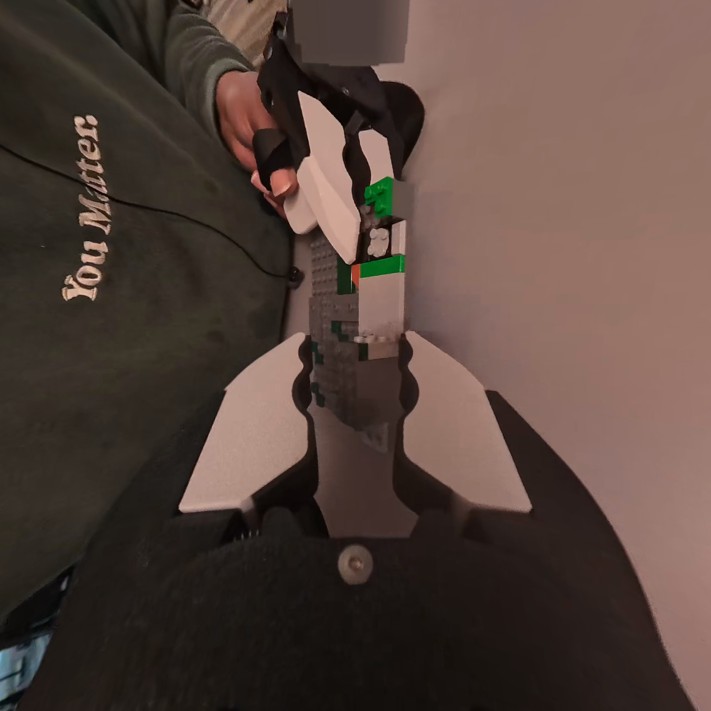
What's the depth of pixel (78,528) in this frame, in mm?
181 mm
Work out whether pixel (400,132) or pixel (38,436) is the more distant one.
pixel (400,132)
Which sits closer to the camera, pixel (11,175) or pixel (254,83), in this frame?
pixel (11,175)
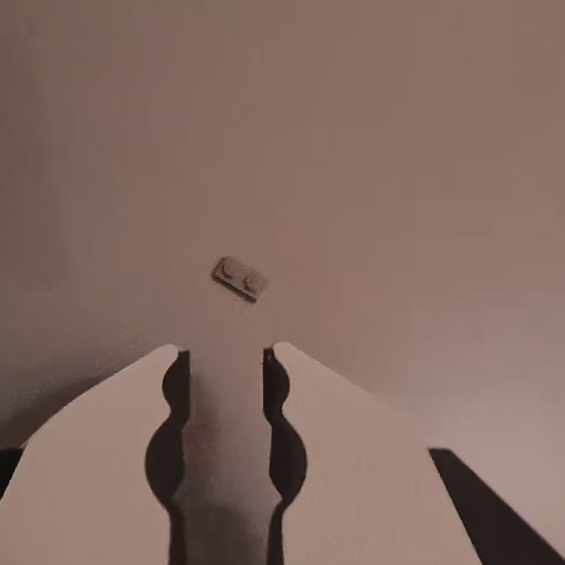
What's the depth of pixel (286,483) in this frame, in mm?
98 mm
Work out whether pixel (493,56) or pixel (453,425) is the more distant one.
pixel (493,56)
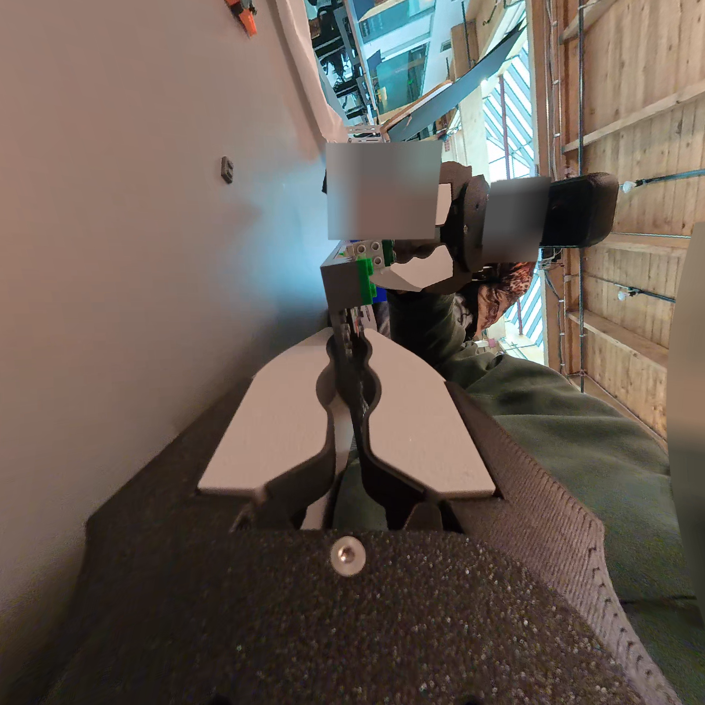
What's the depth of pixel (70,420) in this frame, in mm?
91 mm
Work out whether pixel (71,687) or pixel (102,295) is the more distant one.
pixel (102,295)
